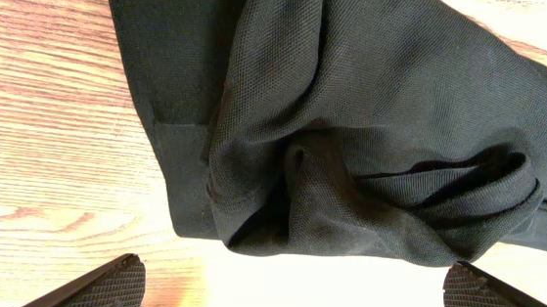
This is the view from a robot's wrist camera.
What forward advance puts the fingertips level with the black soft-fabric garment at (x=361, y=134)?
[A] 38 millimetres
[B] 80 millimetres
[B]
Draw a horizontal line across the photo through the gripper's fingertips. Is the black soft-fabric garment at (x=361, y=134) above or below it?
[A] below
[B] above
[B]
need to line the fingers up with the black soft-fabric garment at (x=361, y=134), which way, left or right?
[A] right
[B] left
[A]
